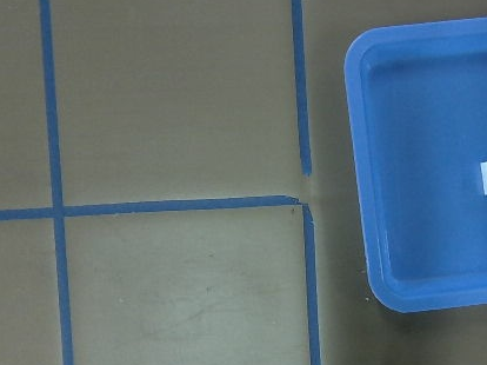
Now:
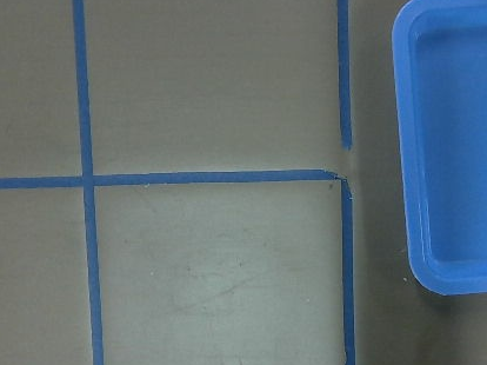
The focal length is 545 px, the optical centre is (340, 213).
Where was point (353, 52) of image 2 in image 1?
[310, 83]
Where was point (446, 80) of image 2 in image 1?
[399, 108]
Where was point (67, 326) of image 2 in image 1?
[39, 355]
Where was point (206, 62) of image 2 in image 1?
[171, 97]
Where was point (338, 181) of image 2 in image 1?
[299, 206]
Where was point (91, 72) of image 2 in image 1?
[60, 108]
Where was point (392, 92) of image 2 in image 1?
[348, 120]
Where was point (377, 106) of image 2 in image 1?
[334, 134]
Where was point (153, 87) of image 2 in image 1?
[120, 121]
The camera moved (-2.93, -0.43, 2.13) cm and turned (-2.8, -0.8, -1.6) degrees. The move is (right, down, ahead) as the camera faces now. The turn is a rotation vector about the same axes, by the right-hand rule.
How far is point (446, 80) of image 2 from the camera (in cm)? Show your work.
Match in image 1: (399, 108)
Lens distortion: small
Without the rotation = (399, 108) rotated by (2.8, 0.8, 1.6) degrees = (411, 82)
Disparity in x = 411 - 446 = -35 px
Pixels from centre = 411 - 340 = 71 px
Depth = (focal length * move right - pixels from centre * move ahead) / disparity = (545 * (-2.93) - 71 * 2.13) / (-35) = (-1596.85 - 151.23) / (-35) = -1748.08 / (-35) = 49.9 cm
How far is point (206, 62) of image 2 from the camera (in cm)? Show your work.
Match in image 1: (171, 97)
Lens distortion: small
Without the rotation = (171, 97) rotated by (2.8, 0.8, 1.6) degrees = (181, 65)
Disparity in x = 181 - 206 = -25 px
Pixels from centre = 181 - 340 = -159 px
Depth = (focal length * move right - pixels from centre * move ahead) / disparity = (545 * (-2.93) - (-159) * 2.13) / (-25) = (-1596.85 - (-338.67)) / (-25) = -1258.18 / (-25) = 50.3 cm
